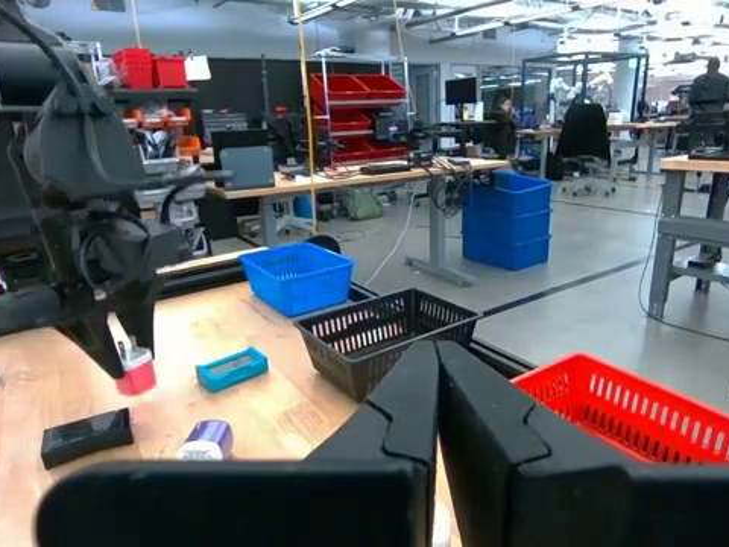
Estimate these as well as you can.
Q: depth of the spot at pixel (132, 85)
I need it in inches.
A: 81.9 inches.
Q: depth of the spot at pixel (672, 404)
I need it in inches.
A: 12.7 inches.
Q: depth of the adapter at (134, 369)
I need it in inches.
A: 17.6 inches.
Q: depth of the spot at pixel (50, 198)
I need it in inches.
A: 15.1 inches.
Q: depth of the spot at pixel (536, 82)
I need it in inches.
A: 199.3 inches.
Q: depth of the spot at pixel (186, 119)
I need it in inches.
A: 89.4 inches.
